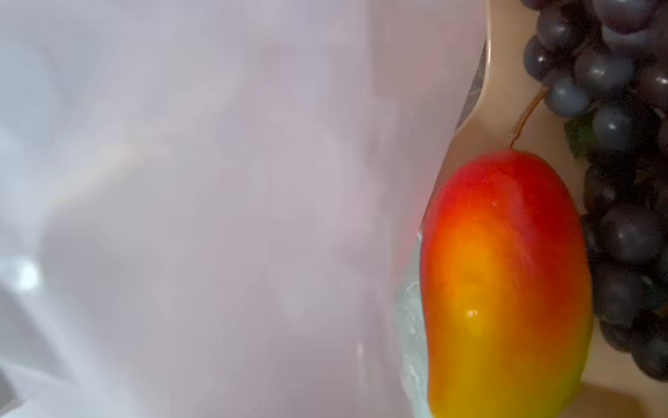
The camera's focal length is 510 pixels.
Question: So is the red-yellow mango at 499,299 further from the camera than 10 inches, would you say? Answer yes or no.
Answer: No

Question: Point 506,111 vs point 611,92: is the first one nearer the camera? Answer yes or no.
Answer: No

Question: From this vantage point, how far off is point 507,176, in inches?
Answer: 5.7 inches

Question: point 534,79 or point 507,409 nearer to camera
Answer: Point 507,409

